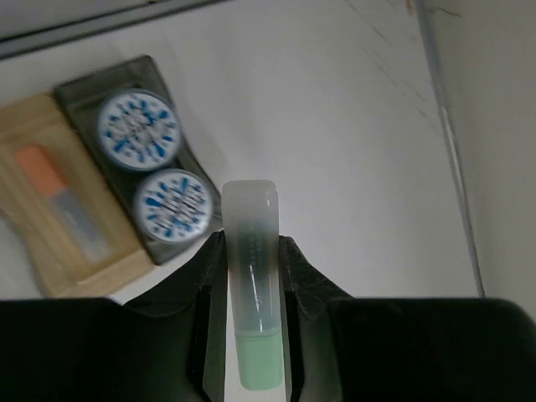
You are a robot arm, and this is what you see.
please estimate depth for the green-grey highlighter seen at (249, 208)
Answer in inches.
approximately 5.5 inches

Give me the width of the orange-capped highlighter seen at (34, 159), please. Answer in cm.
approximately 2.1 centimetres

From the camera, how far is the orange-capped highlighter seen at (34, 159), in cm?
approximately 28.4 centimetres

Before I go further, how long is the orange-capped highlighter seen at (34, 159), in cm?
approximately 11.8 centimetres

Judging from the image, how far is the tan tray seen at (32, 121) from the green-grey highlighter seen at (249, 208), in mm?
approximately 262 millimetres

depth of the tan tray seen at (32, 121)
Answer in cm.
approximately 28.7 centimetres

